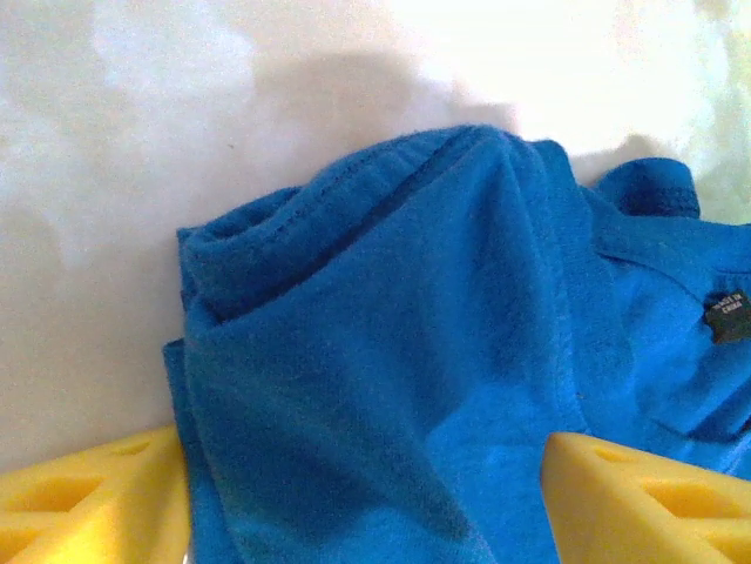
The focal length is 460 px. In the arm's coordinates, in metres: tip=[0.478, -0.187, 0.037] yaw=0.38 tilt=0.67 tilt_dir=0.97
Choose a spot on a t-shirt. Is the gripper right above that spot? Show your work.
T-shirt: at (399, 353)
Where the gripper would land: (371, 454)
Error right in the image ≈ 0.000 m
Error up in the image ≈ 0.022 m
Image right, in the arm's axes = (cos(yaw), sin(yaw)) = (cos(0.38), sin(0.38)) = (0.929, 0.371)
Image up, in the arm's axes = (-sin(yaw), cos(yaw)) = (-0.371, 0.929)
Move = error right × image right + error up × image up = 0.000 × (0.929, 0.371) + 0.022 × (-0.371, 0.929) = (-0.008, 0.020) m
Target = tip + move = (0.478, -0.187) + (-0.008, 0.020) = (0.470, -0.167) m
Distance to move = √((-0.008)² + 0.020²) = 0.022 m
Lined up (within 0.02 m)? 0.022 ≥ 0.02, so no
